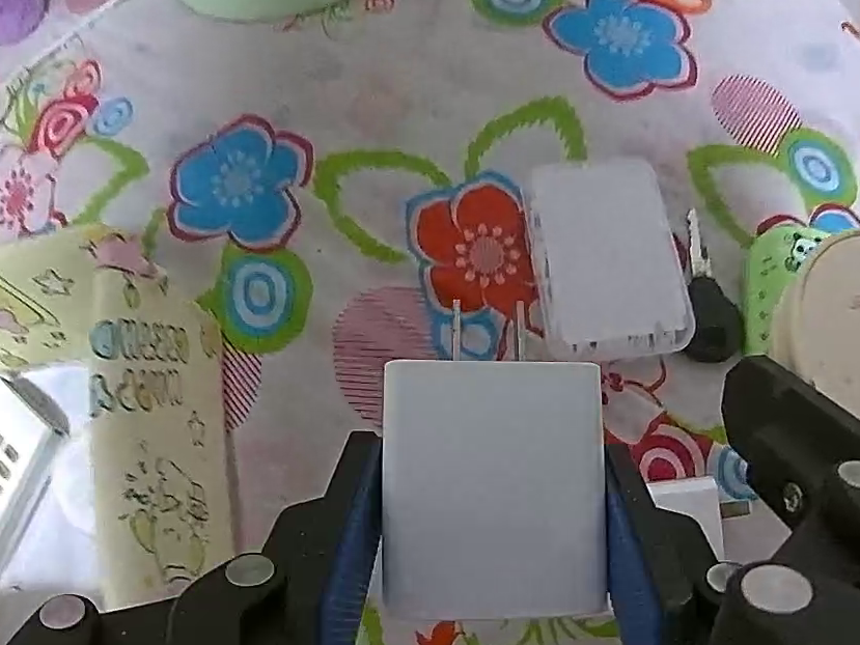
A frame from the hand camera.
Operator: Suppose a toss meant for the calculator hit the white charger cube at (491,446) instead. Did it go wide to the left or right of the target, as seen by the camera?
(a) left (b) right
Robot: (b)
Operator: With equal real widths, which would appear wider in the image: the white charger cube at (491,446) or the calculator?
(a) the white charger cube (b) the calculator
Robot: (a)
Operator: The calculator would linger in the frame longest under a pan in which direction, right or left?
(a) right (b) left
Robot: (b)
